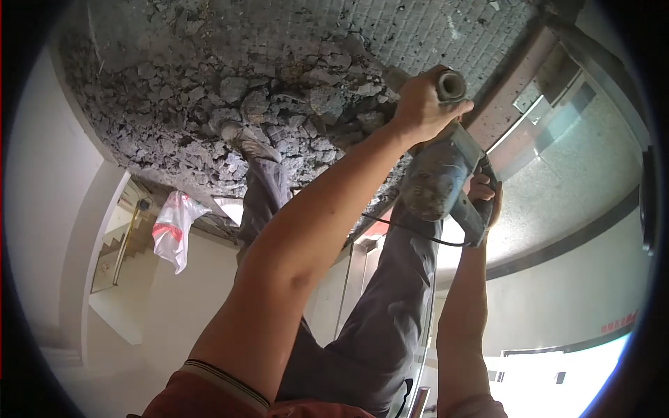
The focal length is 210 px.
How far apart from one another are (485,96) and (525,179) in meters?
0.491

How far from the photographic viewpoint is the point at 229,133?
662 mm

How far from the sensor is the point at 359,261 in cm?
144.6

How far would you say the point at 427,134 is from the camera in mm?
251

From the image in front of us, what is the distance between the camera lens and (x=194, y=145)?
83.6cm

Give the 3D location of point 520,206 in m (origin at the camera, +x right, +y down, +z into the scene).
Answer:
(0.979, 0.032, 0.775)

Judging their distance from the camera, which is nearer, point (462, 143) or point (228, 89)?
point (462, 143)

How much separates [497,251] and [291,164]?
1667 mm

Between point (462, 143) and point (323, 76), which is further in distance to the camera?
point (323, 76)

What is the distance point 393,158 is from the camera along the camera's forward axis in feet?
0.835

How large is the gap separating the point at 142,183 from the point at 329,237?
2.388 metres

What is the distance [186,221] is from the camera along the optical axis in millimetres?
1404

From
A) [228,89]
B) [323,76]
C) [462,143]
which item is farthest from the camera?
[228,89]

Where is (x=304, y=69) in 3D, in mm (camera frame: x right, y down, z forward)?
(-70, -351, 492)

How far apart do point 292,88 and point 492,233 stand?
1.376 metres

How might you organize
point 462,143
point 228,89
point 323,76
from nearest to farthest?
point 462,143 → point 323,76 → point 228,89

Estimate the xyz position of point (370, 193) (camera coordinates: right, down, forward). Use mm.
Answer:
(48, -9, 256)

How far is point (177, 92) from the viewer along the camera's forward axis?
23.00 inches

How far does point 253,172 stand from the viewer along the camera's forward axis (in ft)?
2.160

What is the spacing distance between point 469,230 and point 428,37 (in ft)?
1.390

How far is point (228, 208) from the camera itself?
1419mm

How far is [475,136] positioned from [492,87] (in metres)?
0.166
